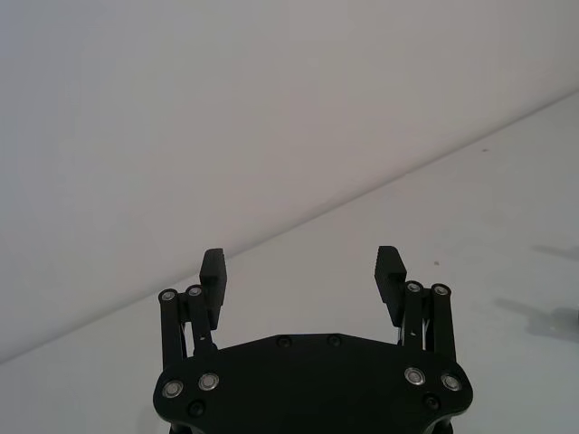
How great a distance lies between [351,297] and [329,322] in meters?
0.040

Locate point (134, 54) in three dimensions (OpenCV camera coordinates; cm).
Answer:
(-14.4, -15.3, 32.9)

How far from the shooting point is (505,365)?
27.3 centimetres

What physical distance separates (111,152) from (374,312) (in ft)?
1.028

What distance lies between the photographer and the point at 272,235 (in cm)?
51.7

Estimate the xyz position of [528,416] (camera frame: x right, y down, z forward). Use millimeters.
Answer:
(163, 135, 240)

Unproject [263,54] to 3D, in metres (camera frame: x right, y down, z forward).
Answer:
(-0.027, -0.179, 0.387)

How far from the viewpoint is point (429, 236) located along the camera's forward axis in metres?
0.435

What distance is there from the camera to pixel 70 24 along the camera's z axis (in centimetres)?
29.8

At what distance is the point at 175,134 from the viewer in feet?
1.251

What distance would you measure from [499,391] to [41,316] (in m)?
0.457

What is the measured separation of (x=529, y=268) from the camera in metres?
0.353

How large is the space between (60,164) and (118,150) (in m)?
0.054

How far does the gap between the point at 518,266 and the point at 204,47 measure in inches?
15.21

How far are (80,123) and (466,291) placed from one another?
16.02 inches

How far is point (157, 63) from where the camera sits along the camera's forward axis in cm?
34.2

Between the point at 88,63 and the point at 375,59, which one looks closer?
the point at 88,63

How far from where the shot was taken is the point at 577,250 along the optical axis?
357 millimetres

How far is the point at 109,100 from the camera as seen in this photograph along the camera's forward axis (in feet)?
1.103
